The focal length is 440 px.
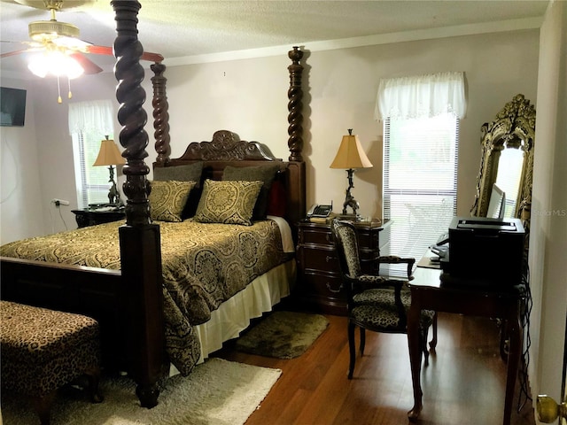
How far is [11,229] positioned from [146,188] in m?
3.89

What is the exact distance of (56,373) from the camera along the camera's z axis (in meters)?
2.20

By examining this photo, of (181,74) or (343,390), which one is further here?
(181,74)

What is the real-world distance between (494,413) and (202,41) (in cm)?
353

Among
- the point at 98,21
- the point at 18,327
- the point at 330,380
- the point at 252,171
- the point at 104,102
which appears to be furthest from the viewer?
the point at 104,102

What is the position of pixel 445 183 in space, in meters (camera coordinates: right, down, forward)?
(1.38, -0.25, 3.76)

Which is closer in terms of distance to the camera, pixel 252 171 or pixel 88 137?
pixel 252 171

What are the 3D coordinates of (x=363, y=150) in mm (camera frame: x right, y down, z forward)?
(705, -541, 3877)

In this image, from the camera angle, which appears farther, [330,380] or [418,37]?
[418,37]

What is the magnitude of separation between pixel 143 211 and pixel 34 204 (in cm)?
402

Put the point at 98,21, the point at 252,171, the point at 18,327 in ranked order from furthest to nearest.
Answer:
1. the point at 252,171
2. the point at 98,21
3. the point at 18,327

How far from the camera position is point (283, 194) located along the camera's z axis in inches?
161

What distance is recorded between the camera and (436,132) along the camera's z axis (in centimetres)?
374

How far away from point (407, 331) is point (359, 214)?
1.76 metres

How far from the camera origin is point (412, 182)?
3.87m

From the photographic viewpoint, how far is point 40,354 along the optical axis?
2127 millimetres

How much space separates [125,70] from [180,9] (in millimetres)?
921

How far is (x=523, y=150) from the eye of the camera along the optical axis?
300 cm

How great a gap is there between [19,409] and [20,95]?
4.16 meters

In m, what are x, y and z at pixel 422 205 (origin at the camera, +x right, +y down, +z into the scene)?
(1.22, -0.06, 3.87)

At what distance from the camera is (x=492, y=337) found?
3.26 metres

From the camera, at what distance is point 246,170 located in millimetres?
4055

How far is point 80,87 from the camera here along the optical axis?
523 cm
